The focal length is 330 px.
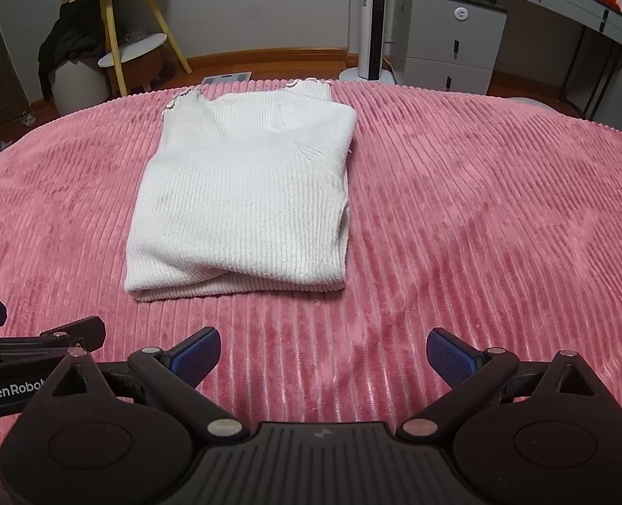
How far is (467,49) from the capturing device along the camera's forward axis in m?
1.07

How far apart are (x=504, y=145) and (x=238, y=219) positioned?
1.126 feet

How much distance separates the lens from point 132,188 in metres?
0.35

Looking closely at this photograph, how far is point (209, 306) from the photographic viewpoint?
0.858 ft

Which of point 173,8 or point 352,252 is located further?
point 173,8

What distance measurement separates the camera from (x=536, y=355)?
0.21m

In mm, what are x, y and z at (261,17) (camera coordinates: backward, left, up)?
(-1432, 277, 1252)

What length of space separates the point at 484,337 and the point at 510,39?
1.91 metres

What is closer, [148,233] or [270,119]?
[148,233]

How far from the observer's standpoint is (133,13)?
1278 mm

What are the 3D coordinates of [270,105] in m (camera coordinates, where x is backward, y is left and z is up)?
(-0.352, 0.047, 0.169)

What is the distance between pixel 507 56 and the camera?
1393 mm

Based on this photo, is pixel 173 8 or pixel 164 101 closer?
pixel 164 101

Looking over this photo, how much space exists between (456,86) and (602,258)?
49.83 inches

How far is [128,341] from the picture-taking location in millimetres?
244

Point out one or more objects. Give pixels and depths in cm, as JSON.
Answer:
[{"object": "tower fan", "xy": [373, 15], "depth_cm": 115.1}, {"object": "side table", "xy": [113, 41], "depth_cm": 108.9}, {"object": "drawer cabinet", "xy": [451, 37], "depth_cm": 104.2}]

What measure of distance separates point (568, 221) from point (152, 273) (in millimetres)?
426

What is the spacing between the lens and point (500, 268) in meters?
0.26
